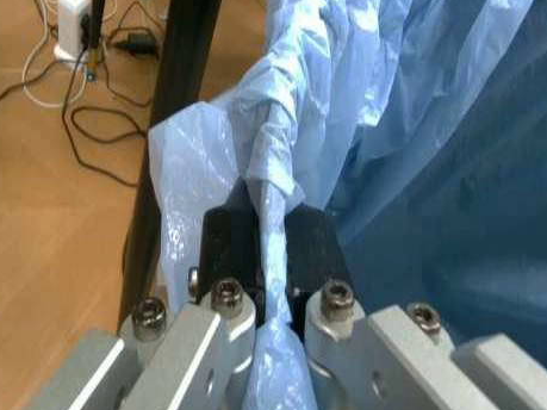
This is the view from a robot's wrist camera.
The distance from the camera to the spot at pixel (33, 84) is 103.9 centimetres.
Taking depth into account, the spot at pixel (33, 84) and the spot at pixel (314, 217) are 118.9 centimetres apart.
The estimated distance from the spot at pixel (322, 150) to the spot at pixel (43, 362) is 79.3 centimetres.
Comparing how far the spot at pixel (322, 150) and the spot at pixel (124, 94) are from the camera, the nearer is the spot at pixel (322, 150).
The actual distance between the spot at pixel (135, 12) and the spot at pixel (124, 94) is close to 33.4 centimetres.
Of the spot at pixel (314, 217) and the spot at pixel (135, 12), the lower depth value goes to the spot at pixel (314, 217).
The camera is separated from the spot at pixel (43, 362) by 72.8 centimetres.
